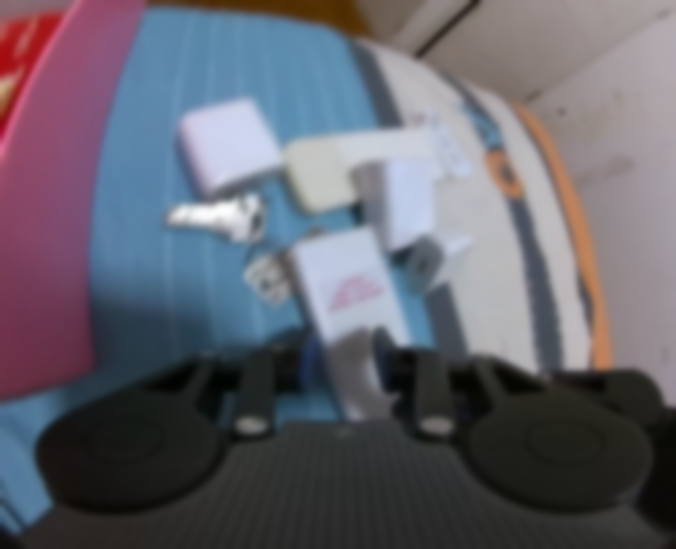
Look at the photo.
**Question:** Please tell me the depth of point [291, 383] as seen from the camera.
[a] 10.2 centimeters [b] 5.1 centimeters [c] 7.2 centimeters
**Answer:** [a] 10.2 centimeters

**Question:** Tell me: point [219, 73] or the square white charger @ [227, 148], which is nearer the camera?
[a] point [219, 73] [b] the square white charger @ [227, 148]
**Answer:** [b] the square white charger @ [227, 148]

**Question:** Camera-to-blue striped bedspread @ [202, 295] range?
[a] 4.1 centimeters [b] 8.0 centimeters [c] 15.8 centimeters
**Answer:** [c] 15.8 centimeters

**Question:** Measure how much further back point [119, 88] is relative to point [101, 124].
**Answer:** 2.6 centimeters

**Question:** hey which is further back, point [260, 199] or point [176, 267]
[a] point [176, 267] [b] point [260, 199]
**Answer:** [b] point [260, 199]

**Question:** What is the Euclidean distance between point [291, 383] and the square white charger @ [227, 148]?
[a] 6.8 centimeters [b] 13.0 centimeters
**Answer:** [b] 13.0 centimeters

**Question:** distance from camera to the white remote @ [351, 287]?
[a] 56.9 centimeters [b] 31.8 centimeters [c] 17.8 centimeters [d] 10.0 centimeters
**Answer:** [c] 17.8 centimeters

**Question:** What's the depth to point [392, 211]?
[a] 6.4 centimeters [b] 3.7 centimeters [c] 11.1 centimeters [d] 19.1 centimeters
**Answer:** [d] 19.1 centimeters

